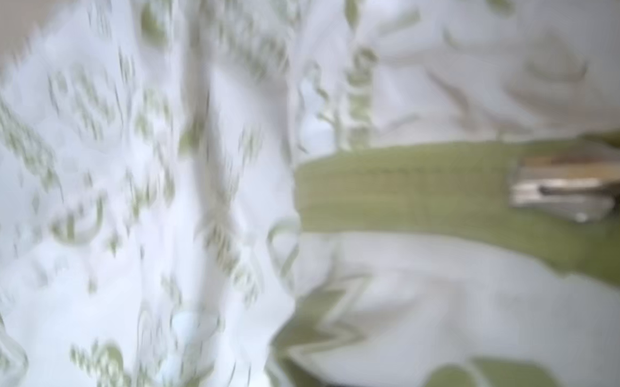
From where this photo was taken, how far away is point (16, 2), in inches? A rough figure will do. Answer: 8 in
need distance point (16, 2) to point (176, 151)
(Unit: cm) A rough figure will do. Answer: 14 cm
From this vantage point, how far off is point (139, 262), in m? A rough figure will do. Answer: 0.19 m
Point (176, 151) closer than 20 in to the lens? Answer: Yes
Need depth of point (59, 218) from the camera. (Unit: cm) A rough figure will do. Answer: 20 cm
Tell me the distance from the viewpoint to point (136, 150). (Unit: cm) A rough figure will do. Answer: 19 cm
